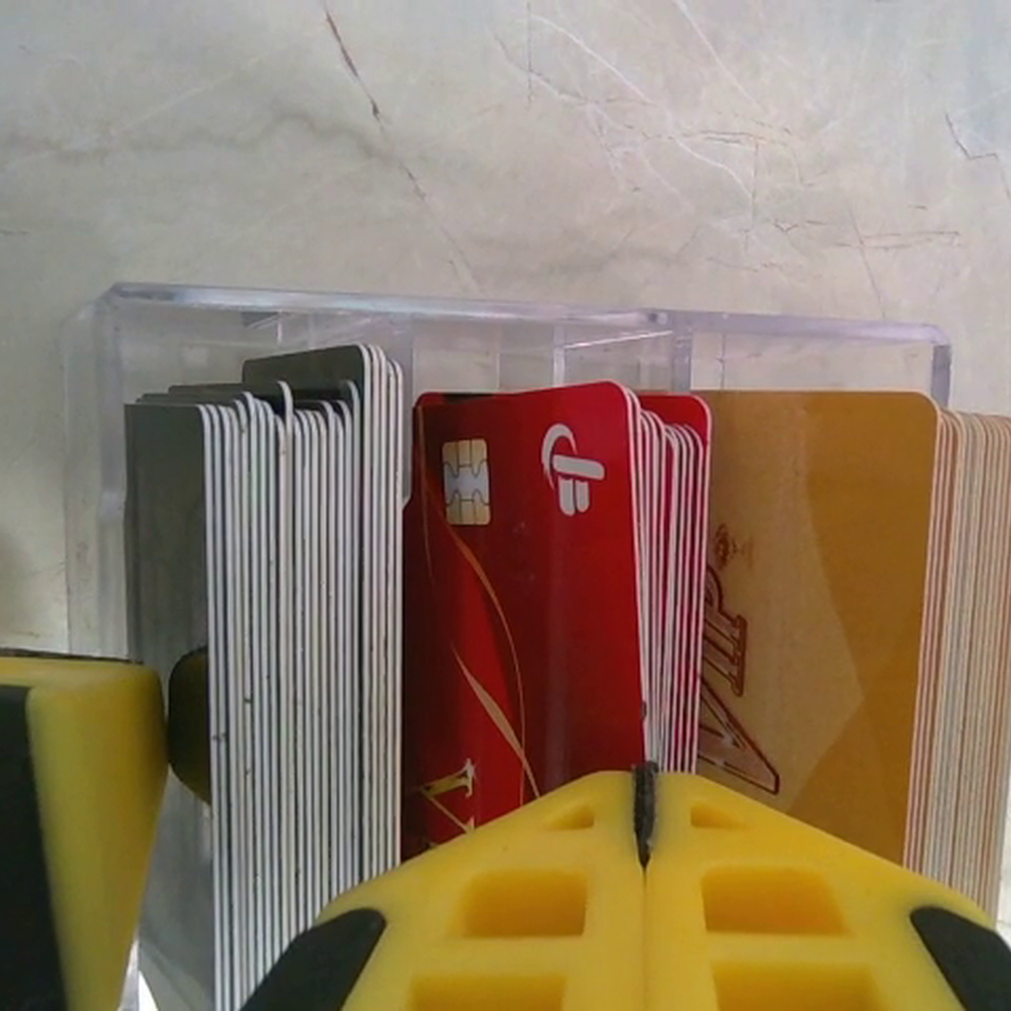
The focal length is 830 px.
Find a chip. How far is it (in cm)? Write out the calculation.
Position in the image: (468, 483)
Endpoints: (463, 441), (469, 525)
Size in the image = sqrt((469 - 463)^2 + (525 - 441)^2) = 84 px
Real size: about 1.1 cm
Distance from the camera = focal length * real size / size in the image = 830 * 1.1 / 84 = 10.9 cm
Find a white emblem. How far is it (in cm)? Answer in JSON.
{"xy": [571, 468], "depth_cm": 9.6}
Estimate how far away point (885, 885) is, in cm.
6.5
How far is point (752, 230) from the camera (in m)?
0.162
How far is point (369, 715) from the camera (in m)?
0.096
